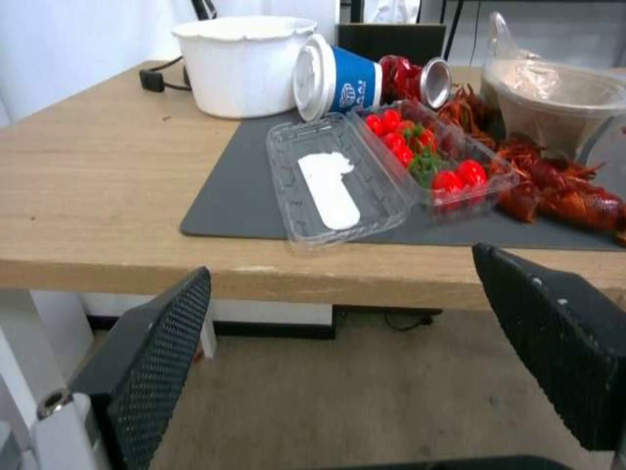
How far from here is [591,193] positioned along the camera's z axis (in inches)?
10.08

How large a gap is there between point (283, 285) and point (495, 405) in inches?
40.72

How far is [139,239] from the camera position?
256 millimetres

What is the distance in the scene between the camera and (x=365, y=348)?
1.138m

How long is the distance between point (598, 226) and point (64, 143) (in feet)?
1.917

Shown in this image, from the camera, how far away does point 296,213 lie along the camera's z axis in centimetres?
27.7

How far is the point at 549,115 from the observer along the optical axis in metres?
0.300

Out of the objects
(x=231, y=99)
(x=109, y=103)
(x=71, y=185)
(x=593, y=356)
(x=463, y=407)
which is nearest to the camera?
(x=593, y=356)

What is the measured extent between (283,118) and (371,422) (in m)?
0.759

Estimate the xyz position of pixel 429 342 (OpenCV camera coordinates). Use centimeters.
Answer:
(42.1, 27.2, 116.2)

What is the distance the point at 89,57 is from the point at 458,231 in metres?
0.944

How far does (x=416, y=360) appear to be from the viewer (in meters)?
1.107

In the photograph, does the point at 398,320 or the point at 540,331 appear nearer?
the point at 540,331

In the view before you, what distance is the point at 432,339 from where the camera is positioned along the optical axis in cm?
117.2

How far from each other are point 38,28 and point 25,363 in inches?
27.35

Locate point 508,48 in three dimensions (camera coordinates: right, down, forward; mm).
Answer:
(265, -202, 428)

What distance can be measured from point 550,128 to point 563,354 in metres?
0.309

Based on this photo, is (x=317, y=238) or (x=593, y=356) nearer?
(x=593, y=356)

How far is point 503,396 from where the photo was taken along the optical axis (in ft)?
3.342

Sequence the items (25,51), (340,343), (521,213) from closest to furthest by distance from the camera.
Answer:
1. (521,213)
2. (25,51)
3. (340,343)

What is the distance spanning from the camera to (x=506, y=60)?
43.4 cm

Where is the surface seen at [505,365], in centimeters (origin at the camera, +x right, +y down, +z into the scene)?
(66.6, 31.8, 110.1)

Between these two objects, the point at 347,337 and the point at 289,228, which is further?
the point at 347,337
